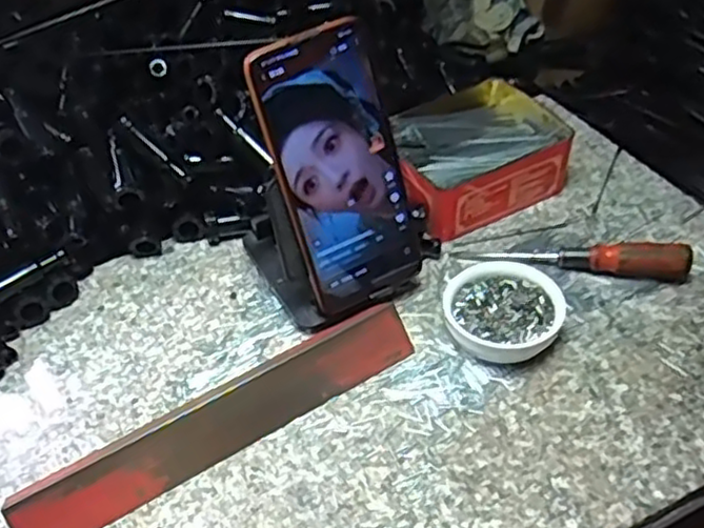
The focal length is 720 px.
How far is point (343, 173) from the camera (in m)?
0.436
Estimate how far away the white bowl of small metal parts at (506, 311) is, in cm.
45.7
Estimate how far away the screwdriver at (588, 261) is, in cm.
48.8
